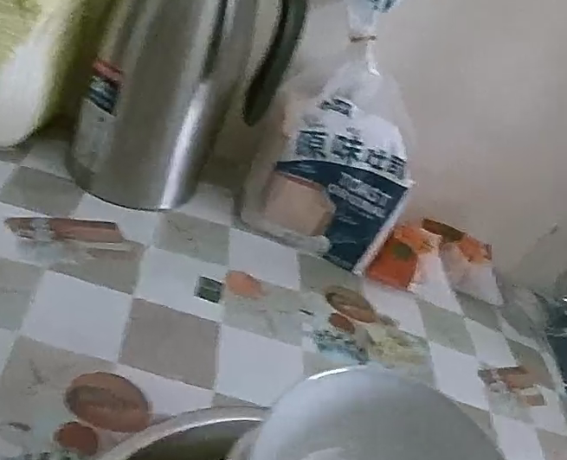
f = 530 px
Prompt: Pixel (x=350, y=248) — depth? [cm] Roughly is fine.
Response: 49

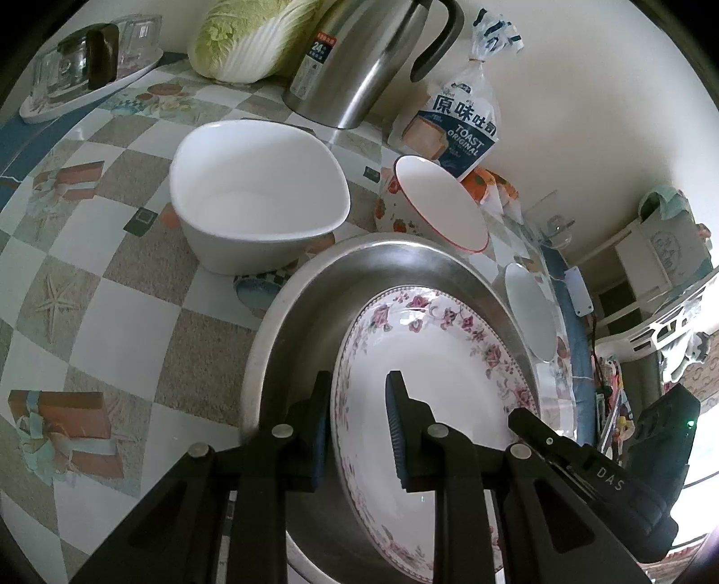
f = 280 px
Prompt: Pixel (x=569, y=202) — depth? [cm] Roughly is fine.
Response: 48

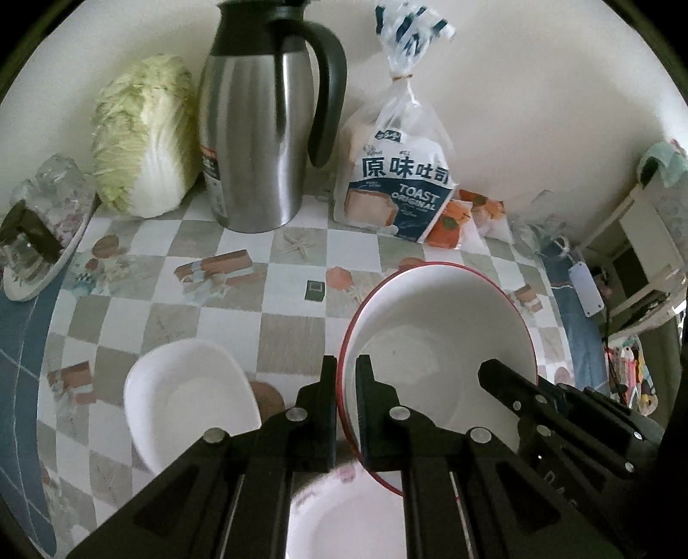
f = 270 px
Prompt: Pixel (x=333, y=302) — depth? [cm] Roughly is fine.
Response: 29

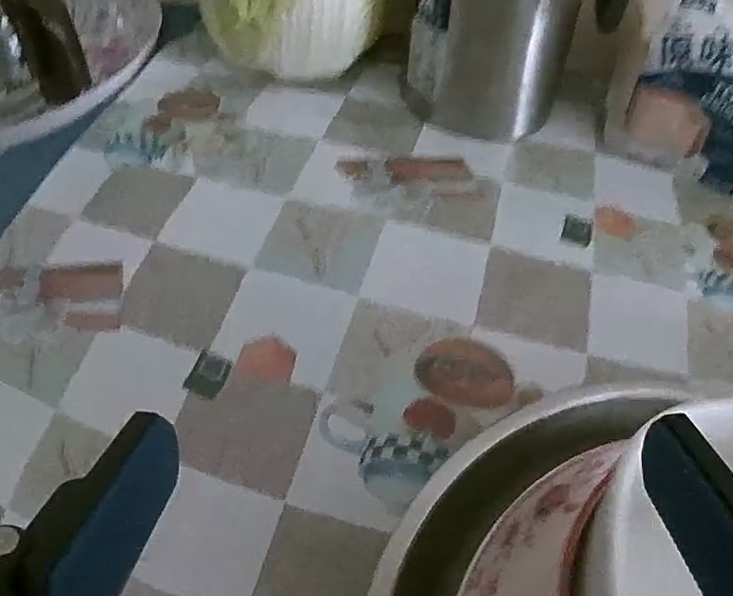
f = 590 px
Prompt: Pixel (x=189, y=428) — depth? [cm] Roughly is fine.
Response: 28

